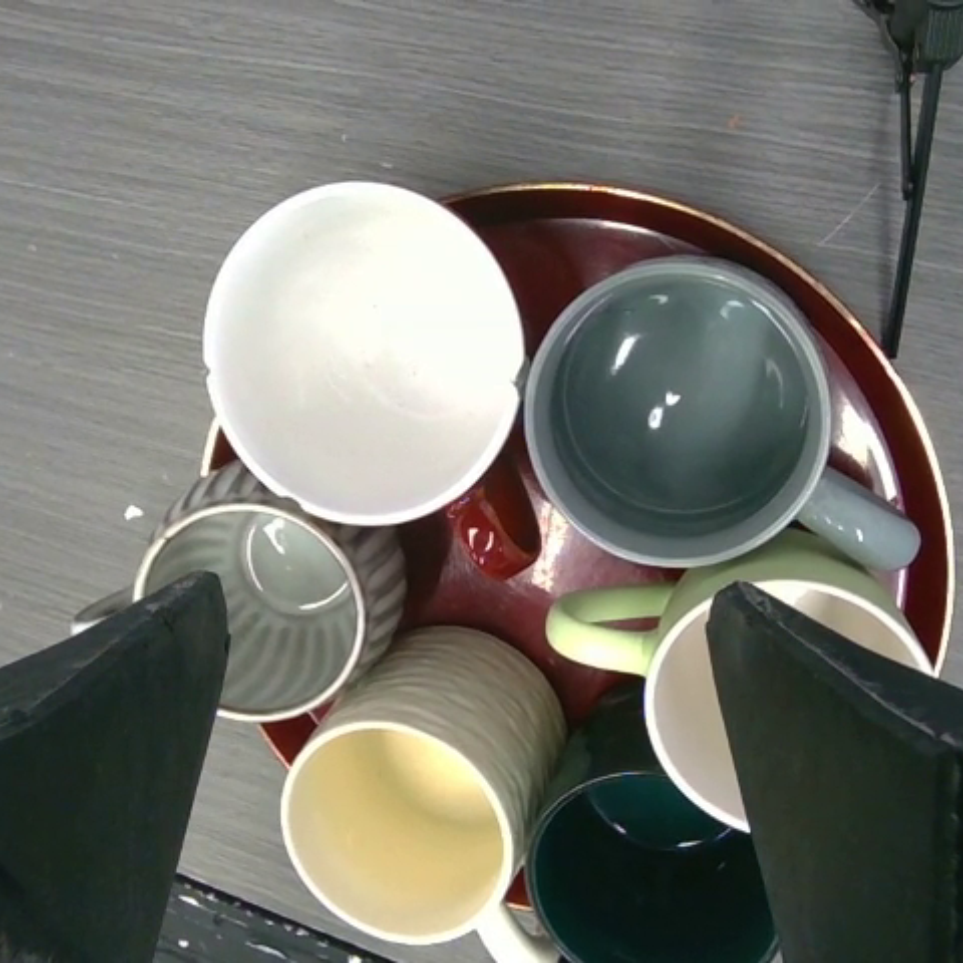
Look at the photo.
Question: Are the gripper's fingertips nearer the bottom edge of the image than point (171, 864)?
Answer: no

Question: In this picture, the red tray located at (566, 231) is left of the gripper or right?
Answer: right

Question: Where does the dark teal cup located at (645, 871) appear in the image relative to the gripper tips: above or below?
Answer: below

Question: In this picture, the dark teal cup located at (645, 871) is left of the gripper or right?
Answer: right

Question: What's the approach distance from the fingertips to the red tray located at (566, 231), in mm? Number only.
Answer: 206

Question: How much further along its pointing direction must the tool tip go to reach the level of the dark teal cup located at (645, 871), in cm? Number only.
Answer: 2.7

